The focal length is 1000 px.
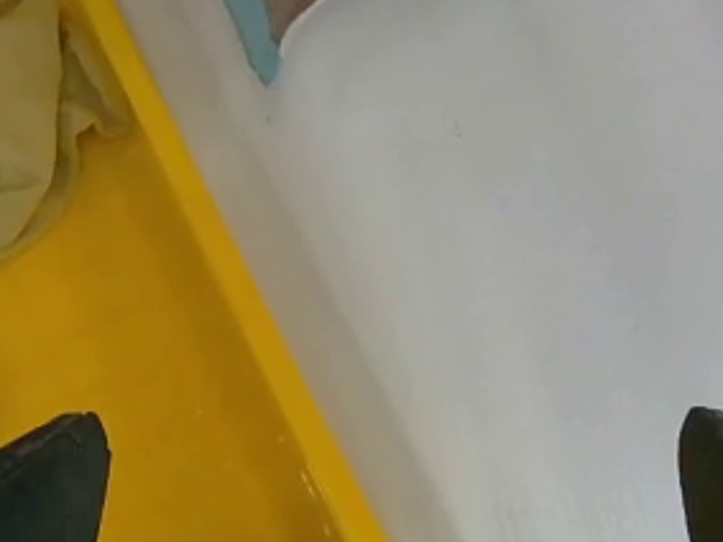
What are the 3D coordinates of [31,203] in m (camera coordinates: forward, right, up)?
(0.425, -0.139, 0.028)

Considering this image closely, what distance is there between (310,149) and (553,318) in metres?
0.132

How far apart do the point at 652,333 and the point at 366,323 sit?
12.3 centimetres

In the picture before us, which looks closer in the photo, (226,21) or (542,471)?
(542,471)

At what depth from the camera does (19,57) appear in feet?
1.441

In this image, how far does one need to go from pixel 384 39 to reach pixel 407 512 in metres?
0.213

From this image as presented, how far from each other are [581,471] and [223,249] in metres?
0.175

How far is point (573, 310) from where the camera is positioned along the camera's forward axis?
16.94 inches

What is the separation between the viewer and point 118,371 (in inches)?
17.01

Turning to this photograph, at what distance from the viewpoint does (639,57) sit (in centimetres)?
45.6

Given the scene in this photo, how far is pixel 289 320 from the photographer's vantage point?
1.431 ft

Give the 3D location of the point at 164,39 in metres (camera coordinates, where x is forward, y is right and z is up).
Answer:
(0.470, -0.091, 0.107)

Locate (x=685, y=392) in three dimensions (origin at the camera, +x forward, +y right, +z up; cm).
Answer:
(42.0, 13.8, -5.2)

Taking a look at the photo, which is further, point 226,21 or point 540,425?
point 226,21

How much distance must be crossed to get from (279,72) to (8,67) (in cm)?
11.8

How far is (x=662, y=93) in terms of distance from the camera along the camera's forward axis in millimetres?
451

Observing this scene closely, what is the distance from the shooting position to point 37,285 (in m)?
0.443

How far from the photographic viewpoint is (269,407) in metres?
0.424

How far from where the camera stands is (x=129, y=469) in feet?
1.386

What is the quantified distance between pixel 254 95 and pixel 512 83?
0.118m
